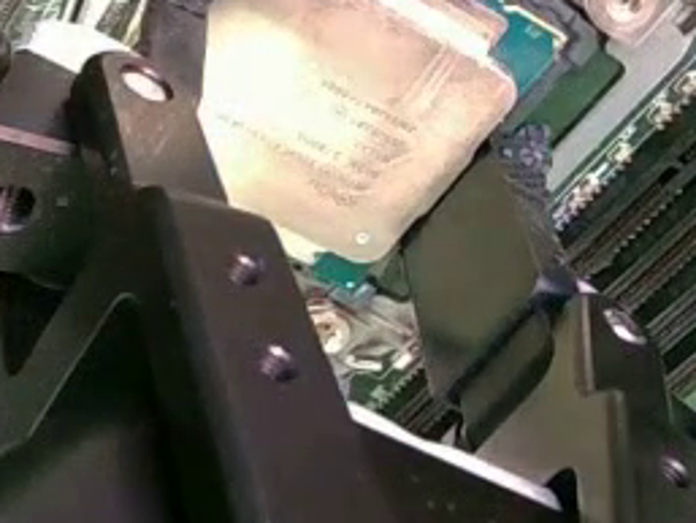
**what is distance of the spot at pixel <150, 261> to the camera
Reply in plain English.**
I'd say 8.4cm.

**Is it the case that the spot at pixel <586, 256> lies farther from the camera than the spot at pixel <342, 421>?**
yes

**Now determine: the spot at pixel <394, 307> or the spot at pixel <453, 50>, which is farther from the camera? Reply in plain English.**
My answer is the spot at pixel <394, 307>.

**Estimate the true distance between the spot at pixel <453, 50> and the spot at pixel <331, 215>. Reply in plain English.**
Around 3.0cm, point to point.

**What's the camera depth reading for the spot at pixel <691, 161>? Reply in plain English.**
Approximately 16.1cm.

